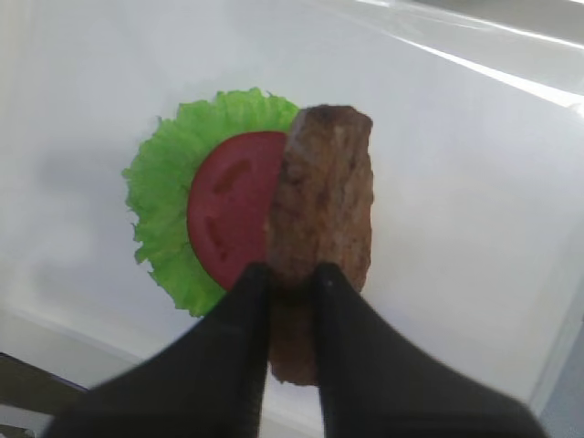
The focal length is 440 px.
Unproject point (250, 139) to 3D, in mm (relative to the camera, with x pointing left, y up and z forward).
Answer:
(20, 30, 201)

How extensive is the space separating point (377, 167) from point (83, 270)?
18.0cm

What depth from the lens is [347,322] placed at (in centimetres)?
8.5

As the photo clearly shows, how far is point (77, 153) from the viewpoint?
0.253m

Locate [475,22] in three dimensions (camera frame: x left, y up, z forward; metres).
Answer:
(-0.083, 0.084, 0.206)

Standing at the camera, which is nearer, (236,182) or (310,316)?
(310,316)

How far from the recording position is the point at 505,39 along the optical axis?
205 mm

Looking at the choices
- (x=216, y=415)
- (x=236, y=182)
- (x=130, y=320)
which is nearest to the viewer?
(x=216, y=415)

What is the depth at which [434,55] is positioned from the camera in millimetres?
212

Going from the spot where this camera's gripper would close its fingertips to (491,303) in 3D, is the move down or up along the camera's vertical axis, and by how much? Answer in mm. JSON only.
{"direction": "down", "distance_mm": 24}

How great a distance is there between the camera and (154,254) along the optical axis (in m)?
0.228

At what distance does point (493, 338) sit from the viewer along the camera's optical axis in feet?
0.738

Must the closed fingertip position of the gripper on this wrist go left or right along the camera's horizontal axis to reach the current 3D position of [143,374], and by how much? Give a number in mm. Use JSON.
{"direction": "left", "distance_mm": 22}

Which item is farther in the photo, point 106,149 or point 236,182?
point 106,149

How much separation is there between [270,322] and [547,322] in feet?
0.551

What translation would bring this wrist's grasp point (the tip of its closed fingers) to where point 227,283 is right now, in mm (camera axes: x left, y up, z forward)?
(32, -13, 94)

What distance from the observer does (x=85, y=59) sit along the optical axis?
0.802 ft

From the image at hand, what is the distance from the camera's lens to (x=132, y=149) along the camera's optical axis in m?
0.247

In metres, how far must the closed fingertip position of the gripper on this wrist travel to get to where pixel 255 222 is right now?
0.089

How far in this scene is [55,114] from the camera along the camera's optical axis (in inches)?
9.94

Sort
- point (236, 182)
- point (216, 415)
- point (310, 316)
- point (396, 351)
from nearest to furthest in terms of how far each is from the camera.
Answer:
point (216, 415), point (396, 351), point (310, 316), point (236, 182)

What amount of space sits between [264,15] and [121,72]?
8.3cm

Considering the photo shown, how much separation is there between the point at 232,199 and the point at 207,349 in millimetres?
138

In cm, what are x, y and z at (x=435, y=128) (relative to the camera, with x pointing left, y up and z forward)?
(-6.8, 3.7, 21.6)

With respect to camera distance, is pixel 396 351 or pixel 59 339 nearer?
pixel 396 351

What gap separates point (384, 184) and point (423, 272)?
0.160ft

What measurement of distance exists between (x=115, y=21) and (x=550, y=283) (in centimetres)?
25.8
